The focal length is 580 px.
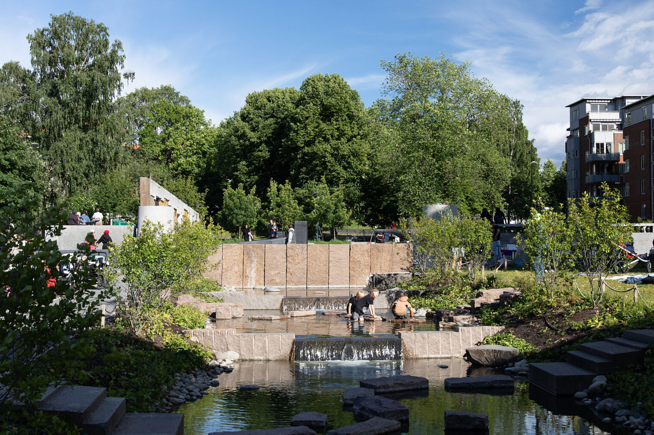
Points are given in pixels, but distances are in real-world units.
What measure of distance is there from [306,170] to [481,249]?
2837 cm

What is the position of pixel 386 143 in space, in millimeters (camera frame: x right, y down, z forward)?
(4278, -5368, 42177)

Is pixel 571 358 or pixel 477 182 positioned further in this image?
pixel 477 182

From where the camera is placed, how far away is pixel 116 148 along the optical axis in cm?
3726

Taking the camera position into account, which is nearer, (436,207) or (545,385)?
(545,385)

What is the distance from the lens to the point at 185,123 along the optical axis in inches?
2437

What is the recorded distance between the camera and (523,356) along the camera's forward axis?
1079 cm

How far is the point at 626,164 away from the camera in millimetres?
58940

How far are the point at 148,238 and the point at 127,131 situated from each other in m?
29.7

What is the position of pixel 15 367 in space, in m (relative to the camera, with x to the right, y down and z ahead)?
(-2.14, 1.03, 3.95)

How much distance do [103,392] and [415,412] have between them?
4.09 m

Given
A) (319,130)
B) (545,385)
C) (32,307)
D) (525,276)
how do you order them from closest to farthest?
(32,307) → (545,385) → (525,276) → (319,130)

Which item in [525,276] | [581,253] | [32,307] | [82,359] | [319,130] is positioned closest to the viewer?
[32,307]

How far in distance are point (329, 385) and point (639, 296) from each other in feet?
21.7

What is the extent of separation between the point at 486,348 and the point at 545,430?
3860mm

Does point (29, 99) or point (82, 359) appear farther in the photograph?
point (29, 99)

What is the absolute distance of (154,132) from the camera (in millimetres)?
60476

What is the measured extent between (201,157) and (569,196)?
4623 cm

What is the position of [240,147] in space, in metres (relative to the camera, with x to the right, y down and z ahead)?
(-7.71, -6.24, 51.91)

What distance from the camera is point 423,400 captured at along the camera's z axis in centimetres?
859

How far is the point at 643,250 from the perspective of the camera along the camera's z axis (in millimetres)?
26123

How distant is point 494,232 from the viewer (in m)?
24.1

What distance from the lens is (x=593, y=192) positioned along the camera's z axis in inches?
2637
